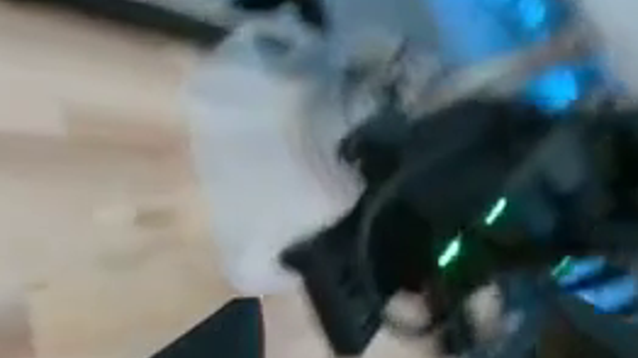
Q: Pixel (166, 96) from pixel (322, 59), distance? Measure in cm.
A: 23.4 cm.
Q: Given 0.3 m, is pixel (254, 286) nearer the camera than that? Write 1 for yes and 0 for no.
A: 0
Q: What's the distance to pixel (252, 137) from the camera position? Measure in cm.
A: 66.2 cm.
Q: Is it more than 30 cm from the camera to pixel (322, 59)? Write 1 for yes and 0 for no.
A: 1
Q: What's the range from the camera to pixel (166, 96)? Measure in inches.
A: 23.0 in.
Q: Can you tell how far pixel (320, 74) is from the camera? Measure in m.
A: 0.788 m.
